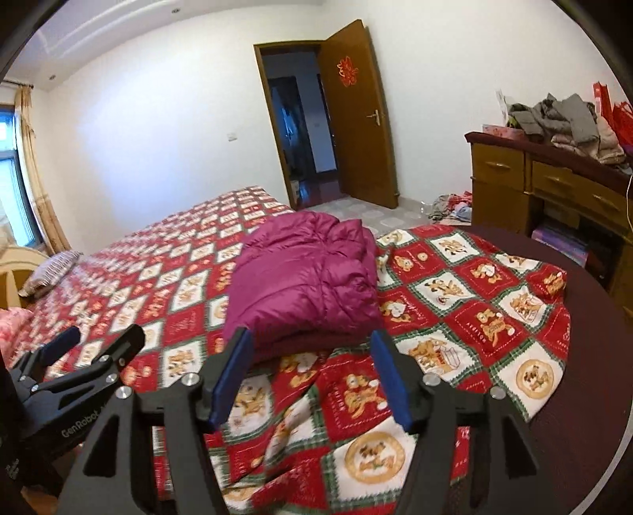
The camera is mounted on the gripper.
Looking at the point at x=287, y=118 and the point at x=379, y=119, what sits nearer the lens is the point at x=379, y=119.
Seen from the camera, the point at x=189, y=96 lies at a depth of 1.73 m.
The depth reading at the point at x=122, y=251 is 0.98 m.
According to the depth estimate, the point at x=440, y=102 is 1.23 m from the camera.
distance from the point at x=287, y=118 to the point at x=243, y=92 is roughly 1.52 m
